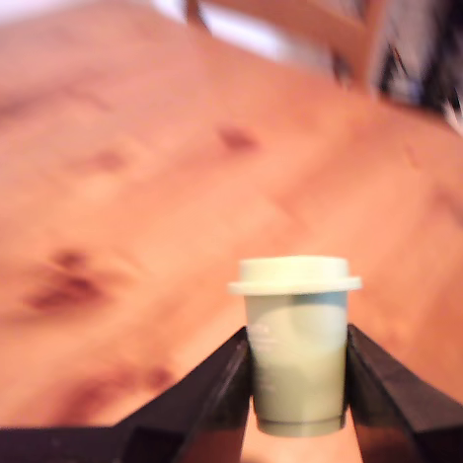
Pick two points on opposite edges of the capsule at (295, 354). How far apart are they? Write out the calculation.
True size ≈ 4.3 cm
Opposite edges: (295, 256), (295, 436)
Apparent size = 436 - 256 = 180 px
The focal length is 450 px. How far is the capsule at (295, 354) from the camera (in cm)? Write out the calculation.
Distance from the camera = focal length · true size / apparent size = 450 · 4.3 / 180 = 10.8 cm
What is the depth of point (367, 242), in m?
0.313
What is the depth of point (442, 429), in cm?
6.5
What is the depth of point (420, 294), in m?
0.282
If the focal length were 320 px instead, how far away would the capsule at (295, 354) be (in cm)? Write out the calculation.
Distance from the camera = focal length · true size / apparent size = 320 · 4.3 / 180 = 7.6 cm
